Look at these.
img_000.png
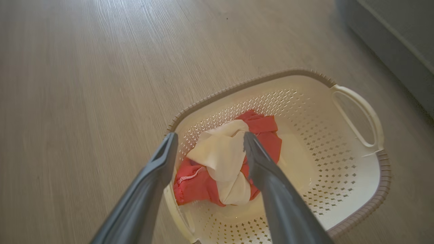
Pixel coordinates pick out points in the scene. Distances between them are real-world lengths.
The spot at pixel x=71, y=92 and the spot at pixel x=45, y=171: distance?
About 220 mm

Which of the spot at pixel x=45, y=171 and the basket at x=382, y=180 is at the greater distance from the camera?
The spot at pixel x=45, y=171

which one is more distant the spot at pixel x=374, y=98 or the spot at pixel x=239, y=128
The spot at pixel x=374, y=98

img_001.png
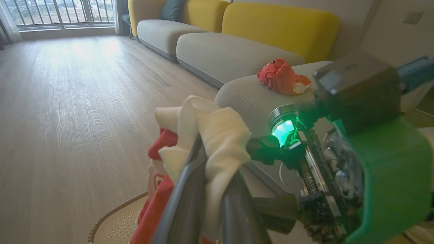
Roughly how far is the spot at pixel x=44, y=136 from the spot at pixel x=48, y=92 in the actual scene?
About 579 mm

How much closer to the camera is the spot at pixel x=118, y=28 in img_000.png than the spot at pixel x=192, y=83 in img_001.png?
978 mm

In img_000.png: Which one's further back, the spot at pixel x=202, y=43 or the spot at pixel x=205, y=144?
The spot at pixel x=202, y=43

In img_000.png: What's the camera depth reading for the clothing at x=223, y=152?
About 275 mm

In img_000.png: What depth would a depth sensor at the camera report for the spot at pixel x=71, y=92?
About 467 mm

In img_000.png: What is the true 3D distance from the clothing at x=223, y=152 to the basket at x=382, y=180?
About 221 mm

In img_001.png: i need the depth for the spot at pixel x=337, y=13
About 1438 mm

